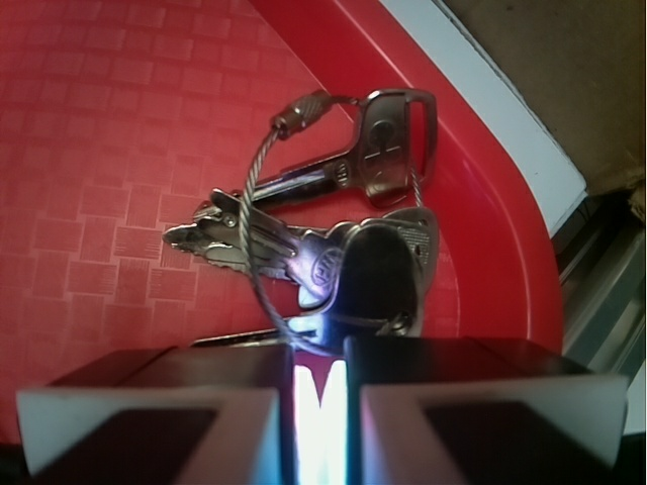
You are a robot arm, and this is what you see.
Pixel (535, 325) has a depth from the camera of 2.8 inches.
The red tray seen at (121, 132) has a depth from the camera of 3.0 inches.
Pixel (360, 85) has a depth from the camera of 3.2 inches.
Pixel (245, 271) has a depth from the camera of 2.9 inches.
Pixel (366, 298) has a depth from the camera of 2.9 inches.
